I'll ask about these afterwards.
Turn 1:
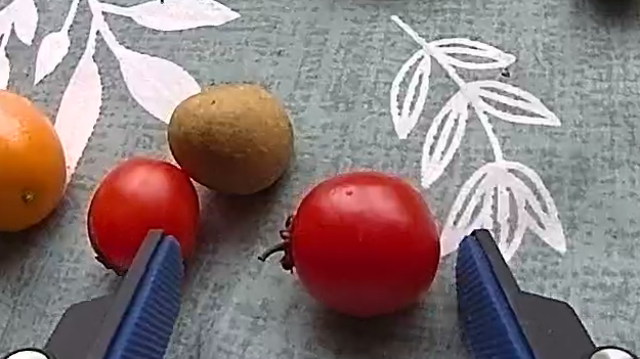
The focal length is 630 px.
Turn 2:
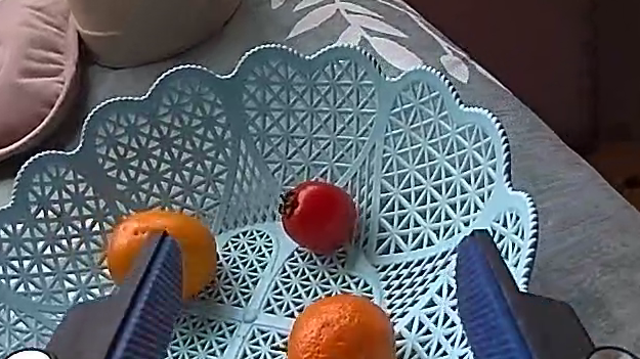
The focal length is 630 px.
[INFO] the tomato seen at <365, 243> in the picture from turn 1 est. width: 3.0 centimeters
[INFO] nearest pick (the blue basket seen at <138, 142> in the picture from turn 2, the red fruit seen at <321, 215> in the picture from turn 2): The red fruit
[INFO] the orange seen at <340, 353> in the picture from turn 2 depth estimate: 17.9 centimeters
